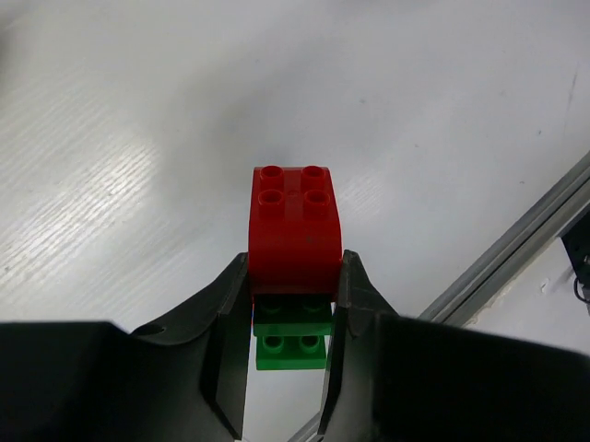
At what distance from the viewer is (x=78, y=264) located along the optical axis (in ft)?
0.795

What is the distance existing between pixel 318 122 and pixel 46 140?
18.2cm

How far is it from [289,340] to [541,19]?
365mm

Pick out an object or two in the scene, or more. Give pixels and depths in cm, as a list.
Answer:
- green brick (291,339): 14.7 cm
- red brick (293,226): 12.7 cm

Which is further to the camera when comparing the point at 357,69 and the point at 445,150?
the point at 445,150

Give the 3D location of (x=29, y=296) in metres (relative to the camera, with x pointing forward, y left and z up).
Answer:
(0.237, 0.176, -0.047)

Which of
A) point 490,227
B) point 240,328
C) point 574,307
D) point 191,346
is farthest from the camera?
point 574,307

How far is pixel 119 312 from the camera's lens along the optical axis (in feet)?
0.843

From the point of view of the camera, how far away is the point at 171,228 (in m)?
0.257

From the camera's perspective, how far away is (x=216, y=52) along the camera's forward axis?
0.243 metres

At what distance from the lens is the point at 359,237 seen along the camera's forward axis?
1.008ft

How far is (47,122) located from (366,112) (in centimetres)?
22.1

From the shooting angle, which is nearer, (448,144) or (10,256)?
(10,256)

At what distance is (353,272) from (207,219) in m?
0.168

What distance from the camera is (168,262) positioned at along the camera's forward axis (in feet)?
0.856

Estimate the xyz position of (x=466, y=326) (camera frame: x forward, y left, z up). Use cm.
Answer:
(35.8, -17.0, -10.2)

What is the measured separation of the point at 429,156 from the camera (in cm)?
31.3

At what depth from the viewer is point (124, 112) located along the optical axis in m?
0.233
